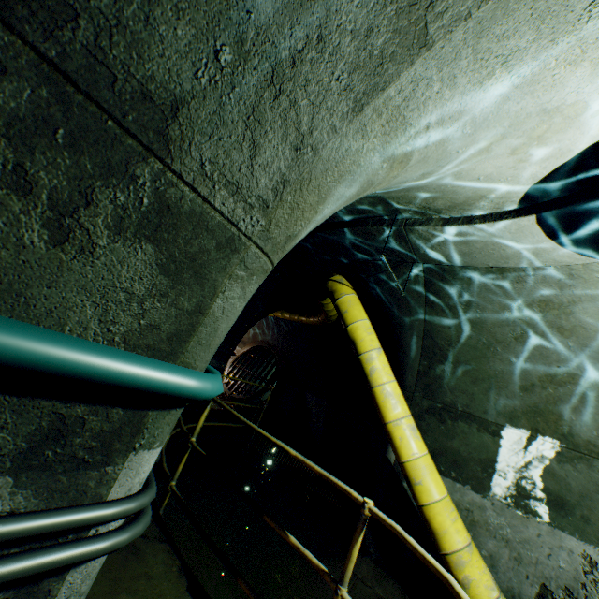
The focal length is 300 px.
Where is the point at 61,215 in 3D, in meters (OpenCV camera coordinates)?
(-0.62, -0.22, 0.78)

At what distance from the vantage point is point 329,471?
9398 mm

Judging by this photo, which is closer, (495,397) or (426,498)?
(426,498)

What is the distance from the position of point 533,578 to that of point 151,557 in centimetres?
420

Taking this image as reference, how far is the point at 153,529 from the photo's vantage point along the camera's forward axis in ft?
9.19

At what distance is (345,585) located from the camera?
1.83 meters

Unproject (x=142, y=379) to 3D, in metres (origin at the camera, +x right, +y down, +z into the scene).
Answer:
(-0.49, 0.25, 0.93)

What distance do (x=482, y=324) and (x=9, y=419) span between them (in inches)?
186

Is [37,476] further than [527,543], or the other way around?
[527,543]

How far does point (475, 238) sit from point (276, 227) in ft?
8.57

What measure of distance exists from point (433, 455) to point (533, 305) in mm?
2613

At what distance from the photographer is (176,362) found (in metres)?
1.15

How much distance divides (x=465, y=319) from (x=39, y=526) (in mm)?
4667

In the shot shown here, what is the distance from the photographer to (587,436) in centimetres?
352

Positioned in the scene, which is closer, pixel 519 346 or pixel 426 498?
pixel 426 498

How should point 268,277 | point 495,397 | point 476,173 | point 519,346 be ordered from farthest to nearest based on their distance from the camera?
point 268,277
point 495,397
point 519,346
point 476,173

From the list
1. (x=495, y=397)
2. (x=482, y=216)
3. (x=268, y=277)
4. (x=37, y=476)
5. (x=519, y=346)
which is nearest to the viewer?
(x=37, y=476)

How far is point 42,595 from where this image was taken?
966 mm

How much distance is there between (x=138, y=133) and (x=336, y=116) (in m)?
0.72

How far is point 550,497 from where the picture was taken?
3619mm

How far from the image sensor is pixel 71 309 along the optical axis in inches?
33.6

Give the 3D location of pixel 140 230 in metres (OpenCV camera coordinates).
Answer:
(-0.49, -0.21, 0.93)

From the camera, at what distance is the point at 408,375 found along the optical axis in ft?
16.7
